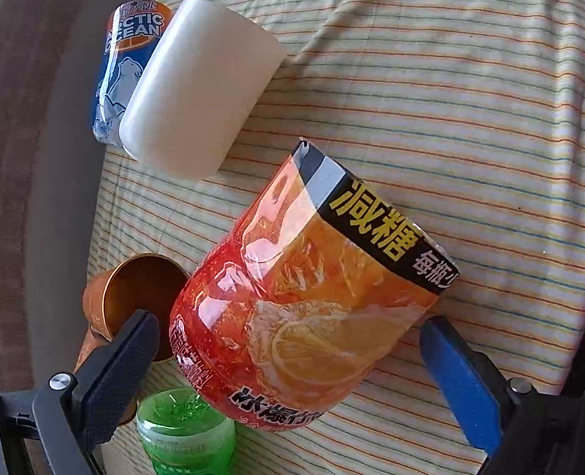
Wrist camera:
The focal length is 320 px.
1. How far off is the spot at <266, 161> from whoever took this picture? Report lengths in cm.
About 18.8 cm.
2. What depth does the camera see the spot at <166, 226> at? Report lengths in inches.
Depth: 9.2 in.
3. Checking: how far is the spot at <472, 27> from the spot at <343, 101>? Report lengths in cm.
I get 8.8 cm.
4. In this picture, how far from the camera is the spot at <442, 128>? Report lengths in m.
Looks like 0.138 m.
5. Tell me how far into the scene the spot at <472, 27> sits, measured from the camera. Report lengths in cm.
That's 12.5 cm.
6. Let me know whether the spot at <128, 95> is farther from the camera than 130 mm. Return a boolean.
true
